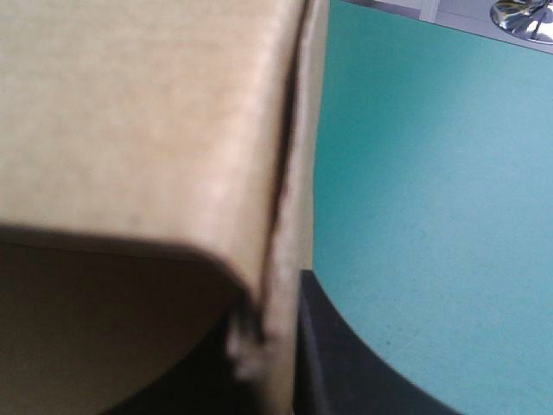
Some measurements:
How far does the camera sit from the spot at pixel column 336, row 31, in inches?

Roughly 16.5 in

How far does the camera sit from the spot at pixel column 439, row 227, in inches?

Roughly 10.4 in

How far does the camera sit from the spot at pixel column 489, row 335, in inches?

Roughly 8.6 in

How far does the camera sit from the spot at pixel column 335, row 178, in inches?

Roughly 11.6 in

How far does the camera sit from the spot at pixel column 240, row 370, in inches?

Roughly 2.8 in

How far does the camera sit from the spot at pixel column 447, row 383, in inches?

Roughly 8.1 in

